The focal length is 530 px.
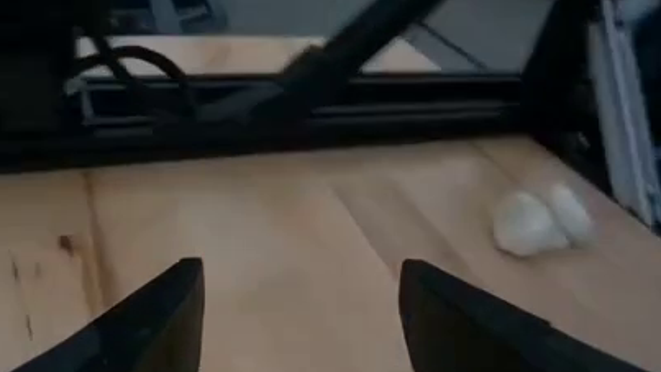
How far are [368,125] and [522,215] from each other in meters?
0.109

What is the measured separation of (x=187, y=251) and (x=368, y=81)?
0.204m

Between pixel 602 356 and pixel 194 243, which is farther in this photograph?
pixel 194 243

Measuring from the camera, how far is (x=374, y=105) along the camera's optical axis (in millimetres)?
378

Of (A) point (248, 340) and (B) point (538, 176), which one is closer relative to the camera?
(A) point (248, 340)

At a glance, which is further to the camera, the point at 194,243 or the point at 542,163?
the point at 542,163

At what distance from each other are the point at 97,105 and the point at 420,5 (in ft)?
0.643

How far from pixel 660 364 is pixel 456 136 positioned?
0.193 meters

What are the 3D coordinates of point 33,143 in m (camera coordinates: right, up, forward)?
(-0.155, 0.022, 0.260)

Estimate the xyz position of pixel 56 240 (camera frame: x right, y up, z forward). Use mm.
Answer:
(-128, -25, 234)

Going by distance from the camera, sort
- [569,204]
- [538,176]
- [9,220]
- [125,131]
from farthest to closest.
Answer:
[538,176], [569,204], [125,131], [9,220]

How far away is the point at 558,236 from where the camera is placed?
31.1 centimetres

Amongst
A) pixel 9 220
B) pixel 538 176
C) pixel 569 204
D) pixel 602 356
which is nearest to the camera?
pixel 602 356

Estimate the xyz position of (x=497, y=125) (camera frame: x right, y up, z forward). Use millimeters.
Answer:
(123, 45, 418)

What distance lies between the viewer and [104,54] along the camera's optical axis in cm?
26.4

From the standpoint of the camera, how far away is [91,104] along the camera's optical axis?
296 mm

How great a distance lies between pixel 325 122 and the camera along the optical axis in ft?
1.116

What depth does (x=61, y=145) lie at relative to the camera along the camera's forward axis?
26.7 centimetres

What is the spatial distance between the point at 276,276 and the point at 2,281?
4.74 inches

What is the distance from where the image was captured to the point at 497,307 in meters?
0.087

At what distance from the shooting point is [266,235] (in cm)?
27.1

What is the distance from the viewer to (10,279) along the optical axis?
0.210m

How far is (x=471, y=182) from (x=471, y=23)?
118.15 inches
